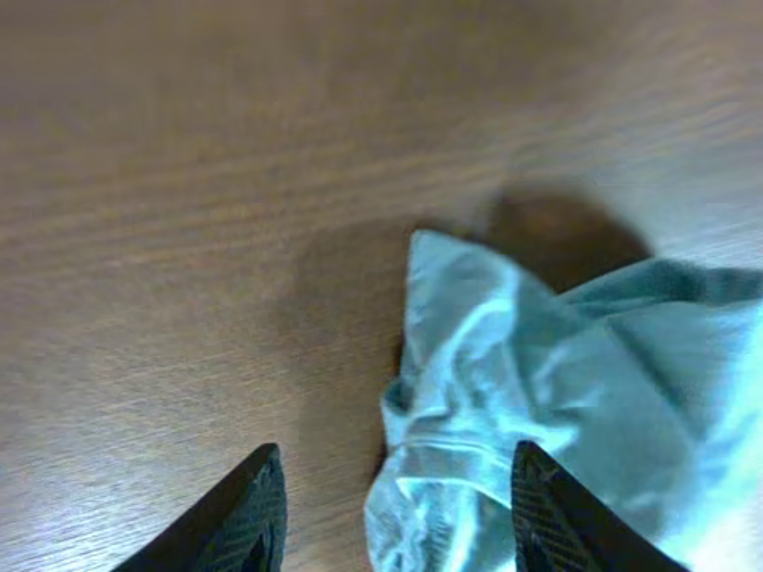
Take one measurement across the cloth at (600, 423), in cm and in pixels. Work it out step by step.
True span ~ 15.5 cm
Edge pixels: (383, 398), (760, 443)
Apparent span = sqrt((760 - 383)**2 + (443 - 398)**2) = 380 px
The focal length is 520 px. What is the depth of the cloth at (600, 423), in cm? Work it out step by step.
Depth = focal length * true span / apparent span = 520 * 15.5 / 380 = 21.2 cm
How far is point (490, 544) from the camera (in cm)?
20.7
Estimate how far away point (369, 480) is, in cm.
26.0
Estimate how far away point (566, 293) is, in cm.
25.4
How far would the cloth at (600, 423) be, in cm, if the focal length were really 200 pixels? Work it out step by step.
Depth = focal length * true span / apparent span = 200 * 15.5 / 380 = 8.2 cm
